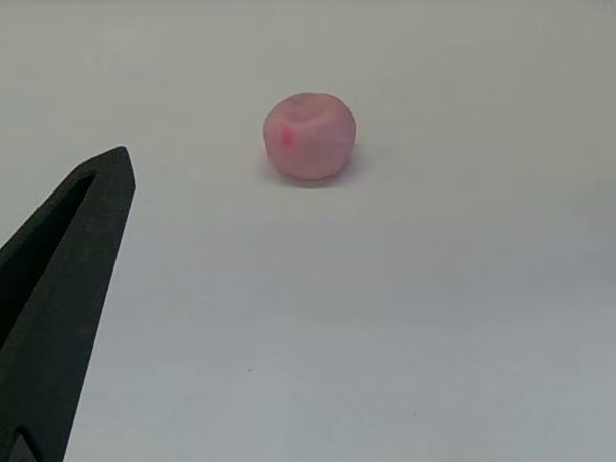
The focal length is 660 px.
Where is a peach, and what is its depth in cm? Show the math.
Pixel: (309, 135)
Edges: (263, 138), (355, 138)
Apparent span = 355 - 263 = 92 px
Real span ≈ 5.8 cm
Depth = focal length · real span / apparent span = 660 · 5.8 / 92 = 41.6 cm
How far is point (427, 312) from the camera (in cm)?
34.7
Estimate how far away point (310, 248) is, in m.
0.39
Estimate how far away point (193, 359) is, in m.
0.33
